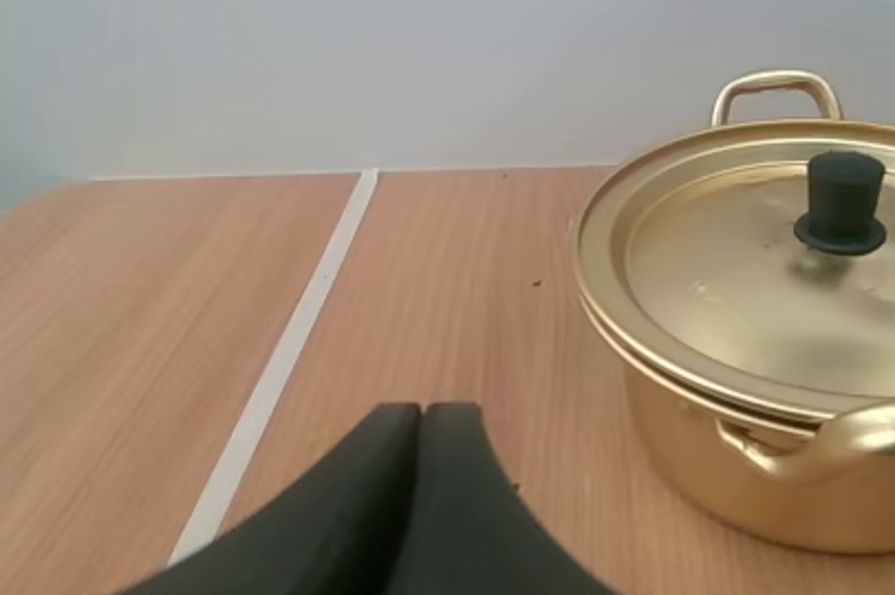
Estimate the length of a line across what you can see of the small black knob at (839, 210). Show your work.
True span ~ 3.1 cm
Edges: (839, 153), (839, 254)
Apparent span = 254 - 153 = 101 px
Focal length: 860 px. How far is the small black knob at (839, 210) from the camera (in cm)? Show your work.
Distance = focal length * true span / apparent span = 860 * 3.1 / 101 = 26.4 cm
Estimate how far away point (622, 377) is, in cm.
33.8
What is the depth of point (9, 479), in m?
0.313
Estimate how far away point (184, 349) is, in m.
0.374
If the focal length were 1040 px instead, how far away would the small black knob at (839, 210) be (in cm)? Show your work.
Distance = focal length * true span / apparent span = 1040 * 3.1 / 101 = 31.9 cm
